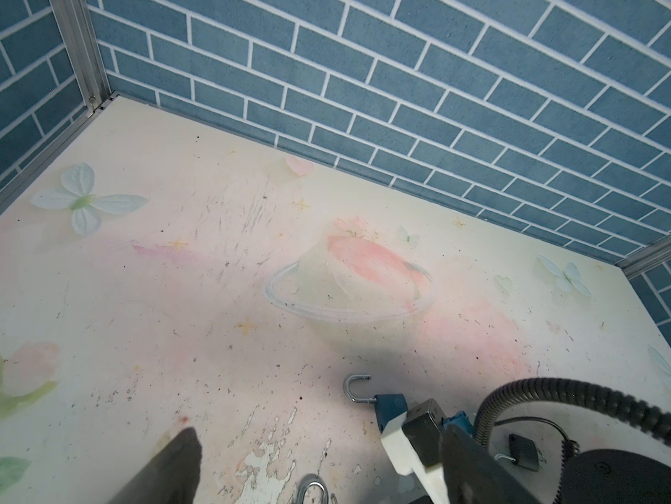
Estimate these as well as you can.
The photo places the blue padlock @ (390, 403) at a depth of 314 millimeters.
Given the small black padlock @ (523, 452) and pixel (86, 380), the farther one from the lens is the small black padlock @ (523, 452).
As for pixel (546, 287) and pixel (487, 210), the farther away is pixel (487, 210).
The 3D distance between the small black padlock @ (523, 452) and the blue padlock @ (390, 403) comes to 179 millimeters.
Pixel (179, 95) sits 511 millimeters from the camera.
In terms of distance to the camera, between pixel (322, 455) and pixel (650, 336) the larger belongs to pixel (650, 336).
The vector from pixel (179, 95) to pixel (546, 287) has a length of 765 millimeters.
